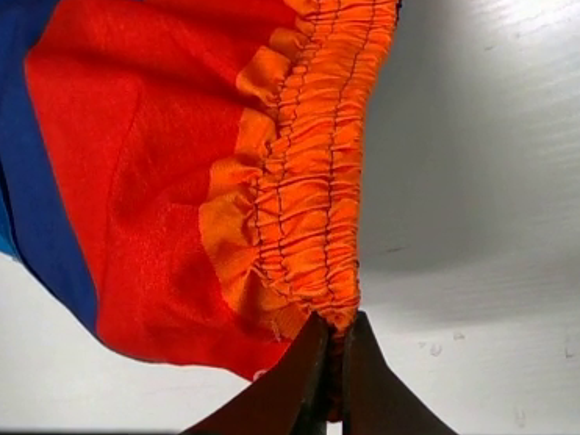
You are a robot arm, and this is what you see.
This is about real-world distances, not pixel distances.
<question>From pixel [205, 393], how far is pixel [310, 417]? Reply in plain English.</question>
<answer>They're about 31.5 cm apart.</answer>
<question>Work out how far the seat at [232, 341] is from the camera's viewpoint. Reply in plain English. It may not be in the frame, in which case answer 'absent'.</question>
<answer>absent</answer>
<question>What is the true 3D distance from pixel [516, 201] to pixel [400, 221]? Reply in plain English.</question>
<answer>Roughly 5.4 cm.</answer>
